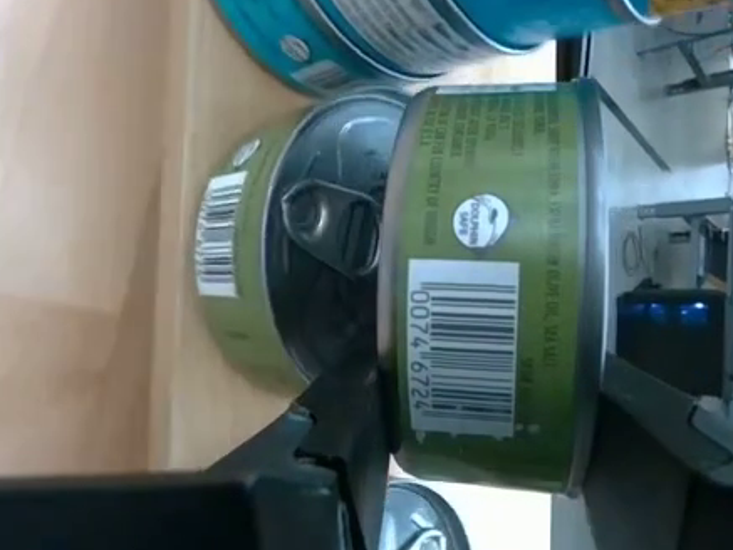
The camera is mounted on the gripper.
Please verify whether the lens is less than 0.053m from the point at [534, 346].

no

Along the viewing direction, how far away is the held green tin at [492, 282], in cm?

~8.0cm

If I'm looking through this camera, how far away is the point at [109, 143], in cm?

~16.7cm

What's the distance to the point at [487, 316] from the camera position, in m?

~0.081m

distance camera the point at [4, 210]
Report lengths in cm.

~14.9cm

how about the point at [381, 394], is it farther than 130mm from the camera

no

